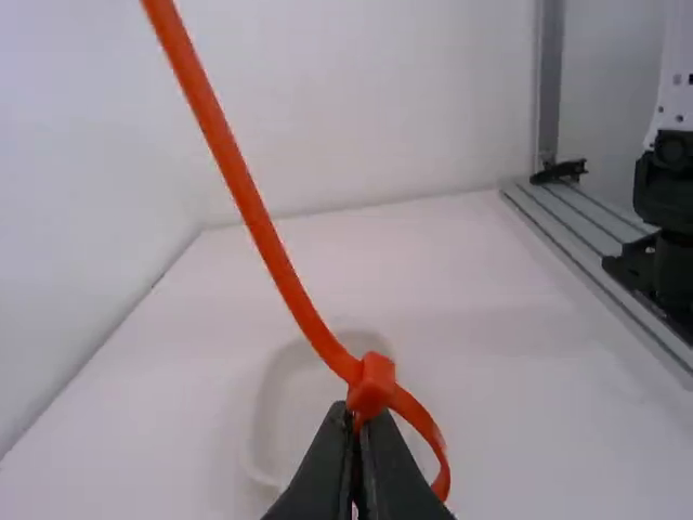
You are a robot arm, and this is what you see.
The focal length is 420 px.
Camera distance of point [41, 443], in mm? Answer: Approximately 435 millimeters.
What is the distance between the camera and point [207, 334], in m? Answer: Estimated at 0.577 meters.
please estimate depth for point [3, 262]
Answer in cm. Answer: Maybe 48.5 centimeters.
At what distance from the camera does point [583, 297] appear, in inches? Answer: That's 20.4 inches.
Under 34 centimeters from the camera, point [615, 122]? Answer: no
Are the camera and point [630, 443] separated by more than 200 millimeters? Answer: yes
